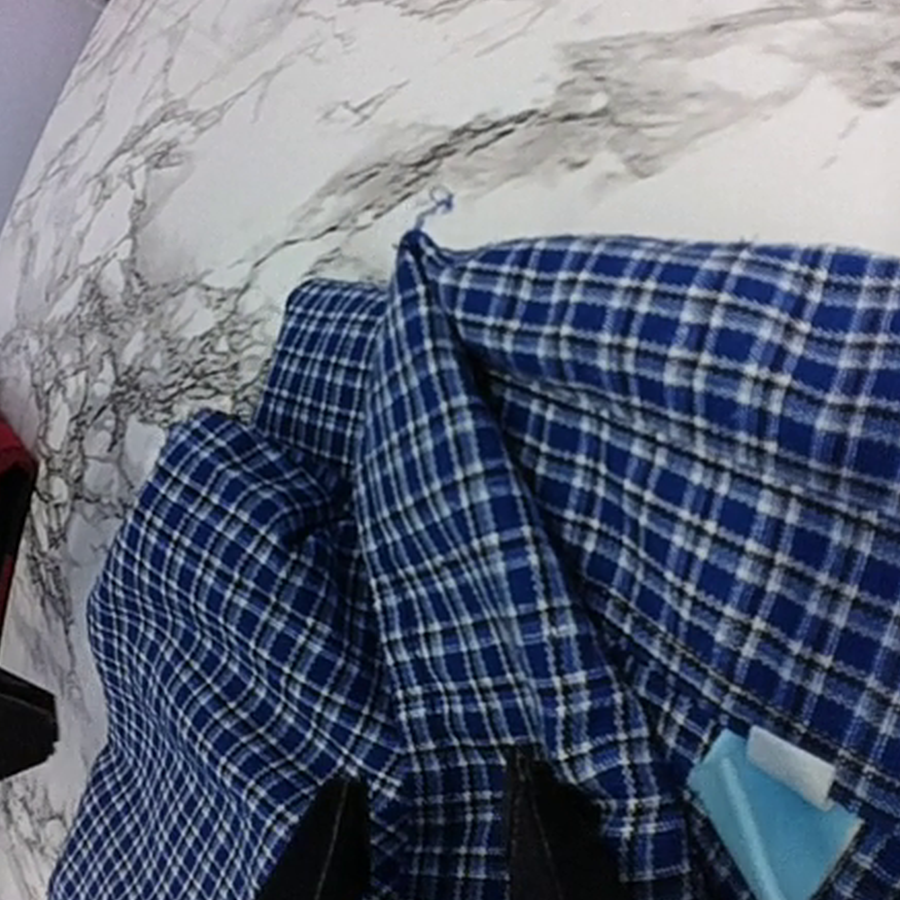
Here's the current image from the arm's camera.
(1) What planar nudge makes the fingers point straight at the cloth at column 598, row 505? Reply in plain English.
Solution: The offset is 24 millimeters right and 36 millimeters up.
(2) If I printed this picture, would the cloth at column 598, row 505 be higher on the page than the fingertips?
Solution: Yes.
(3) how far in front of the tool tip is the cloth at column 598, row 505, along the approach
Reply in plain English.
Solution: That'd be 25 millimeters.
